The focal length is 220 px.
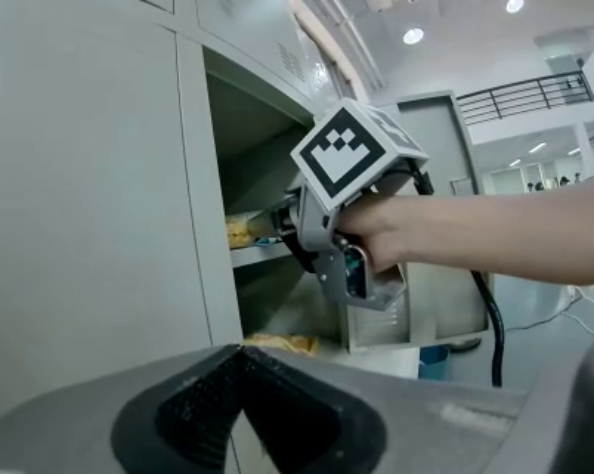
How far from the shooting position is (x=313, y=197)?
0.179 meters

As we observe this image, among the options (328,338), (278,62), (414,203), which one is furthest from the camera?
(328,338)

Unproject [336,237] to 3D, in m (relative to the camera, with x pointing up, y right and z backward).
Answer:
(0.000, 0.032, -0.187)

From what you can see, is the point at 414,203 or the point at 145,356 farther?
the point at 414,203

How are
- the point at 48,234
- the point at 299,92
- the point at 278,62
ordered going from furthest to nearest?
the point at 299,92 → the point at 278,62 → the point at 48,234

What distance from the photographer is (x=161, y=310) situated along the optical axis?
4.29 inches

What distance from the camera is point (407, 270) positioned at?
1.183ft

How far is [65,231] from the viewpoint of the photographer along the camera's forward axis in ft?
0.224

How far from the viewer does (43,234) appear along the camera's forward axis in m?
0.059

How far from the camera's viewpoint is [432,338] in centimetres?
34.9

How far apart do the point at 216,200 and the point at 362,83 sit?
6.399 metres

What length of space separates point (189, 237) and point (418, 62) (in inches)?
263.14

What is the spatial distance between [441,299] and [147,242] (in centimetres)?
42.0

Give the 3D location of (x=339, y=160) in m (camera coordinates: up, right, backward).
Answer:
(0.056, 0.032, -0.164)

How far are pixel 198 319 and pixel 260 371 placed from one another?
6.6 centimetres

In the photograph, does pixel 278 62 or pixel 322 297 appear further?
pixel 322 297

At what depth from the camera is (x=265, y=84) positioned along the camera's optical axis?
0.259 m

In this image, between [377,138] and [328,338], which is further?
[328,338]

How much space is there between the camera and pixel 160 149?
12.1cm

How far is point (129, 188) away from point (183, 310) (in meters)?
0.082

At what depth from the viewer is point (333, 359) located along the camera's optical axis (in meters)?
0.368

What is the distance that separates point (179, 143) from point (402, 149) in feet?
0.509

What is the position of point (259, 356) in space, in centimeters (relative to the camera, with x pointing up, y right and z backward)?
(-5.5, -1.5, -9.4)
